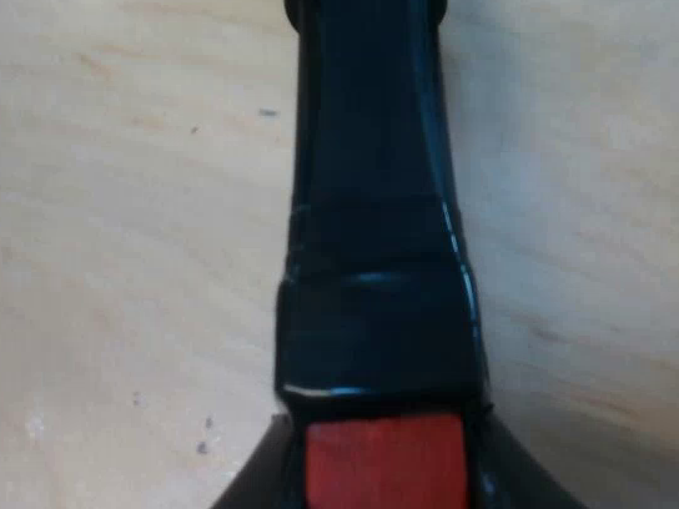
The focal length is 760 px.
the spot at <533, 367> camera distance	5.9 in
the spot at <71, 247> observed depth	6.5 in
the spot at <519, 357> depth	5.9 in
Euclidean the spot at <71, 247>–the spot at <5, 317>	0.8 in
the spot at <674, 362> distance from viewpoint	5.8 in
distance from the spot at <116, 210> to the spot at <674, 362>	4.7 in
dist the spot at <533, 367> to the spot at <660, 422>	1.0 in
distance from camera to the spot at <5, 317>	6.3 in
